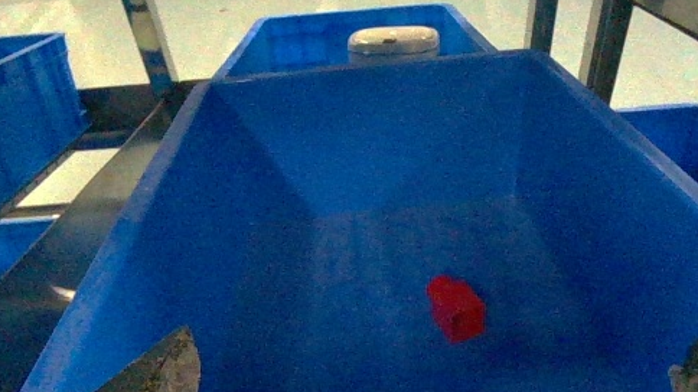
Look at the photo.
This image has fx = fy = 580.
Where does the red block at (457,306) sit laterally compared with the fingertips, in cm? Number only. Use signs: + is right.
4.5
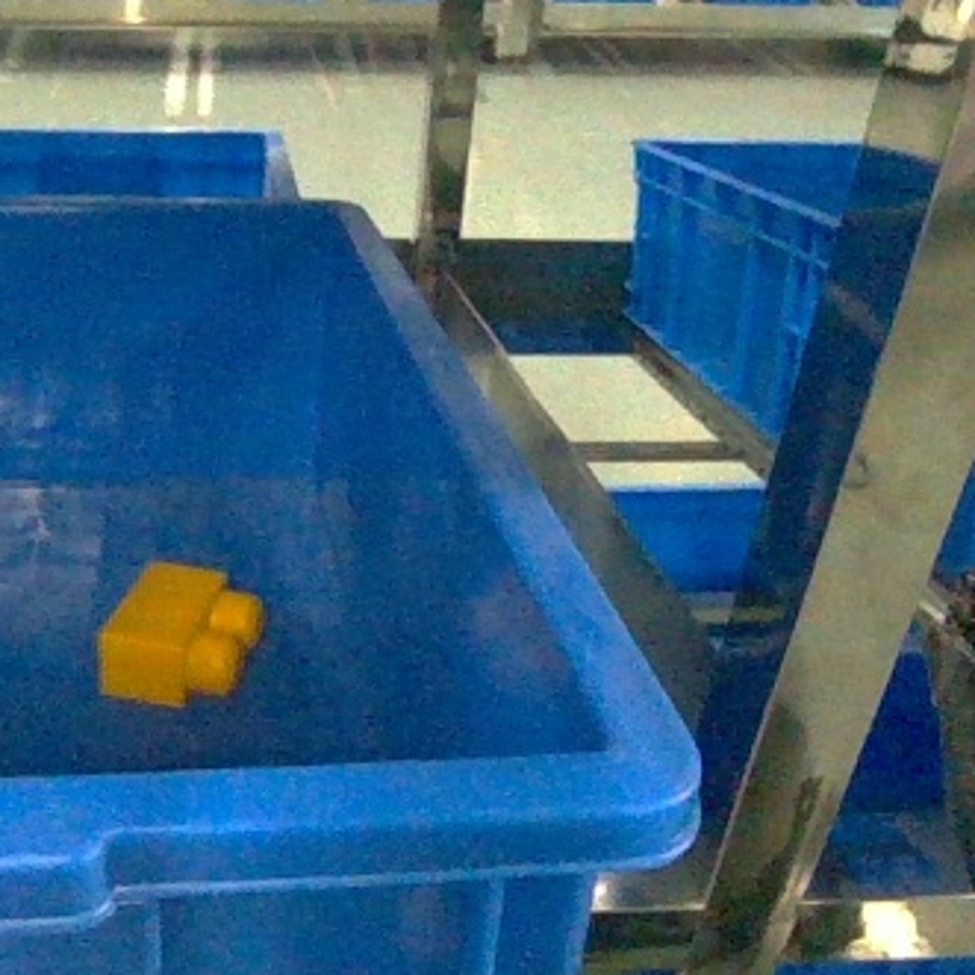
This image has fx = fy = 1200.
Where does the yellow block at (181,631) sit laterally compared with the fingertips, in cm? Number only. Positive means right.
-7.0
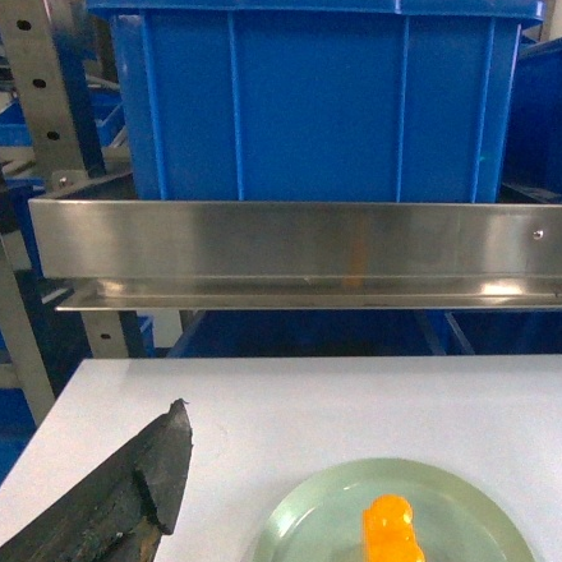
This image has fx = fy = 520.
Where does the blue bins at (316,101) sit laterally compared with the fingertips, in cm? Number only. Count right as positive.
-3.6
